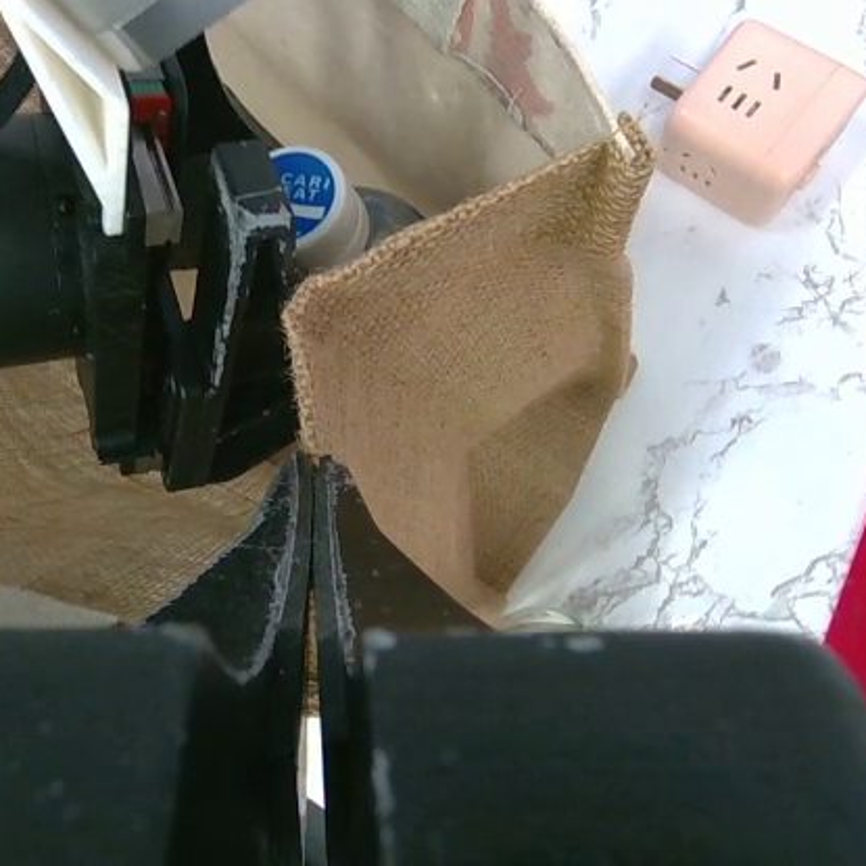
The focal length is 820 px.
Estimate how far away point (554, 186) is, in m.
0.15
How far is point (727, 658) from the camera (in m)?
0.03
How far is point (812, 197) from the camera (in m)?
0.36
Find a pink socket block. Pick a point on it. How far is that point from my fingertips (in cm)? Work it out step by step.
Where the fingertips would meet: pixel (315, 480), depth: about 14.9 cm
Pink socket block: pixel (750, 134), depth: about 32.3 cm
Ahead = object depth - fingertip depth = 32.3 - 14.9 = 17.4 cm
Right of the fingertips: about 17.1 cm
Down from the fingertips: about -11.3 cm
Total distance = sqrt(ahead^2 + right^2 + down^2) = sqrt(17.4^2 + 17.1^2 + (-11.3)^2) = 26.9 cm
